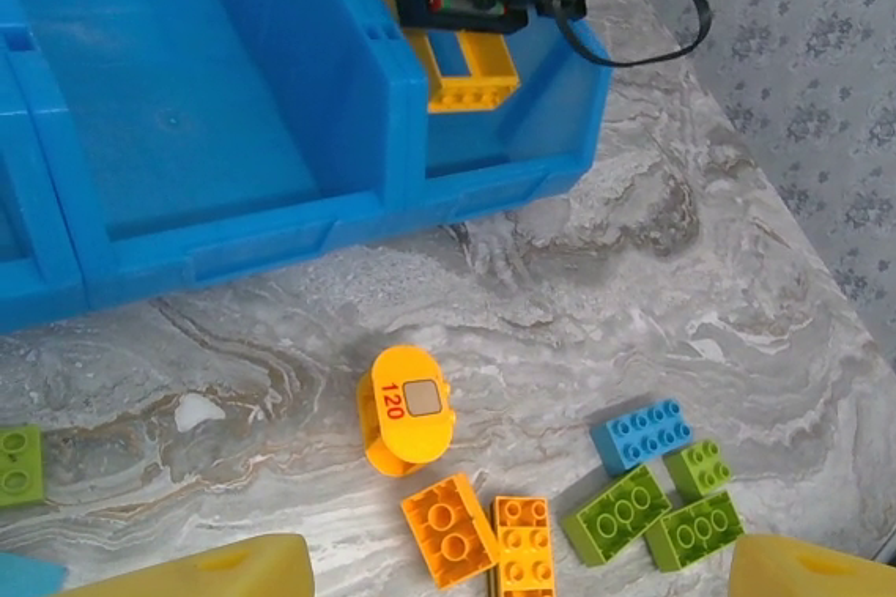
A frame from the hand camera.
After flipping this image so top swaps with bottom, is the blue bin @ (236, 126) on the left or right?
left

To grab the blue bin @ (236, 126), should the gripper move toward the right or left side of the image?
left

